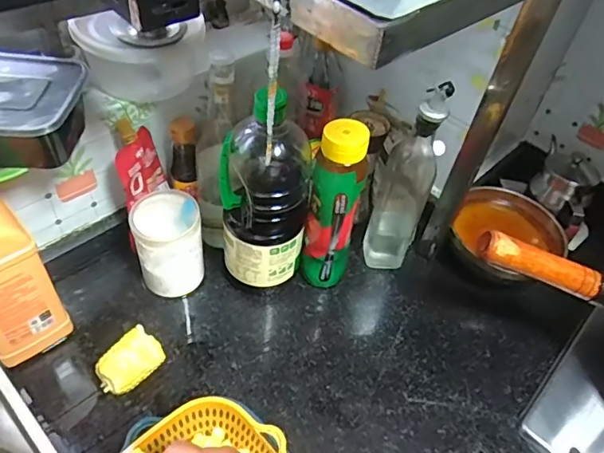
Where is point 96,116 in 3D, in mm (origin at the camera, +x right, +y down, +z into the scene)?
(-249, -134, 588)

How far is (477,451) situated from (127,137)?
1.824 ft

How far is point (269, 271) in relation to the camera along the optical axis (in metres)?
0.63

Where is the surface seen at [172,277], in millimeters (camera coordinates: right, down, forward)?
(-168, 66, 631)

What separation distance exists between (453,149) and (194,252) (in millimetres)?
399

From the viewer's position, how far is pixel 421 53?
68.1 cm

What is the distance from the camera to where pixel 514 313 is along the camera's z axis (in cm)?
69.8

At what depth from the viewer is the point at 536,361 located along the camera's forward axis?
65.1cm

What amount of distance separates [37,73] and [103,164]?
15.4 centimetres

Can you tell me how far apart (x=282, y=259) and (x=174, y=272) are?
0.463ft

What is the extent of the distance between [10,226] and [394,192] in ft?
1.57

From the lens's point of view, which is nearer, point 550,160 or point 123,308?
point 123,308

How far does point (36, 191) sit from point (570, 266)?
2.037 feet

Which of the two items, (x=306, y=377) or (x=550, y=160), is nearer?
(x=306, y=377)

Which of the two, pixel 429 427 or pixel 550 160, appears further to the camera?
pixel 550 160

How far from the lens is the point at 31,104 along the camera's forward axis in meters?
0.46

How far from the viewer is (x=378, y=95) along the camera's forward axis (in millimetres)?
788

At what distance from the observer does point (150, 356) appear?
0.56 meters

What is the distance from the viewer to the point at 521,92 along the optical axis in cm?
88.6

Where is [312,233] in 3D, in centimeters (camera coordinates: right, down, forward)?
(1.4, 0.9, 64.5)

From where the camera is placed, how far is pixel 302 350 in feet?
2.07

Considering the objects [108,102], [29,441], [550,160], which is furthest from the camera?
[550,160]

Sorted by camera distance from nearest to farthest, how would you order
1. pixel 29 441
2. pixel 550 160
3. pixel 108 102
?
1. pixel 29 441
2. pixel 108 102
3. pixel 550 160
